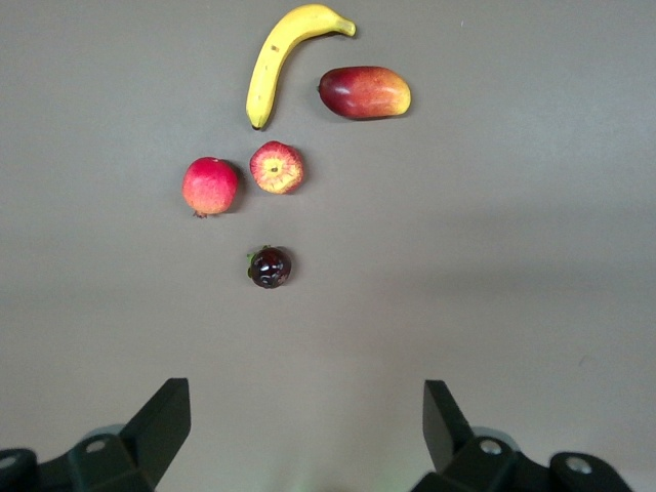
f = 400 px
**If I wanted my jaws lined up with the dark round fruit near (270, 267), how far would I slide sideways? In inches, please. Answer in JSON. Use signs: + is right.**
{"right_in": -3.1}

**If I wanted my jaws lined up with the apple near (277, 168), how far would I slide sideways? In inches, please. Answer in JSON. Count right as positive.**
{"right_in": -2.4}

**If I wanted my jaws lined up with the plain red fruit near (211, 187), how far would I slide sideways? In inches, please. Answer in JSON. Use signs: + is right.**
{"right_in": -6.0}

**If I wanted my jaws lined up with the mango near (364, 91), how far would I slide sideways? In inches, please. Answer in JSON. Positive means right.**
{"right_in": 2.0}

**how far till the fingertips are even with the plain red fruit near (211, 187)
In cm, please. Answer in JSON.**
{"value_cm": 38.1}

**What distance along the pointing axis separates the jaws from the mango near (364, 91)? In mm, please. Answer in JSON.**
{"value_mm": 365}

